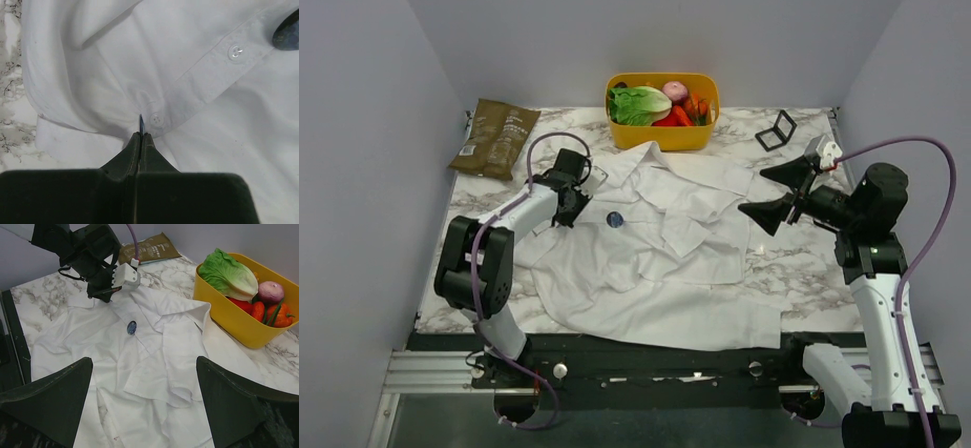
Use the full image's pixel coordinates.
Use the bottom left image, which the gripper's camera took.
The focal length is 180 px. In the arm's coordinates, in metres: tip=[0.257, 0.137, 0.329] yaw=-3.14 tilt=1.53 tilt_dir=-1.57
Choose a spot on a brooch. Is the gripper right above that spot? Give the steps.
Brooch: pixel (131, 327)
Going straight down, the gripper lands at: (146, 433)
Offset right in the image ≈ -0.046 m
Offset up in the image ≈ 0.275 m
Image right, in the arm's axes = (cos(yaw), sin(yaw)) = (cos(-3.14), sin(-3.14)) = (-1.000, -0.002)
Image up, in the arm's axes = (-sin(yaw), cos(yaw)) = (0.002, -1.000)
Move = offset right × image right + offset up × image up = -0.046 × (-1.000, -0.002) + 0.275 × (0.002, -1.000) = (0.047, -0.275) m
Target = tip + move = (0.257, 0.137) + (0.047, -0.275) = (0.304, -0.138) m
Length of the move = √(0.047² + (-0.275)²) = 0.279 m
Lined up (within 0.02 m)? 0.279 ≥ 0.02, so no
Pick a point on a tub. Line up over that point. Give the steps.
Tub: pixel (233, 324)
Going straight down, the gripper lands at: (146, 433)
Offset right in the image ≈ 0.243 m
Offset up in the image ≈ 0.263 m
Image right, in the arm's axes = (cos(yaw), sin(yaw)) = (cos(-3.14), sin(-3.14)) = (-1.000, -0.002)
Image up, in the arm's axes = (-sin(yaw), cos(yaw)) = (0.002, -1.000)
Move = offset right × image right + offset up × image up = 0.243 × (-1.000, -0.002) + 0.263 × (0.002, -1.000) = (-0.242, -0.263) m
Target = tip + move = (0.257, 0.137) + (-0.242, -0.263) = (0.015, -0.126) m
Length of the move = √((-0.242)² + (-0.263)²) = 0.357 m
Lined up before the move (within 0.02 m)? 0.357 ≥ 0.02, so no
